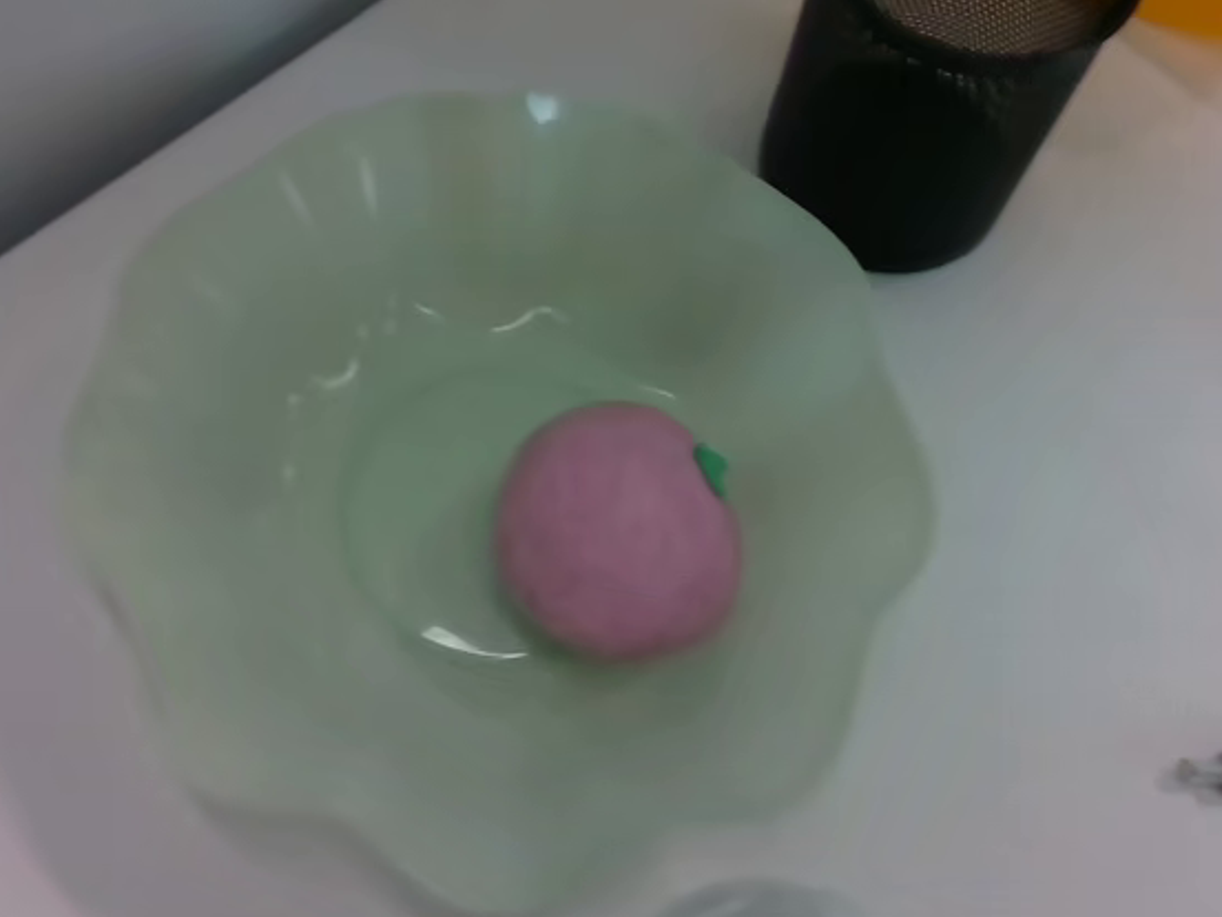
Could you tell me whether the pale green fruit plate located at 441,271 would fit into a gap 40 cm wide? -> Yes.
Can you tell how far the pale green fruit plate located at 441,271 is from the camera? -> Maybe 407 mm.
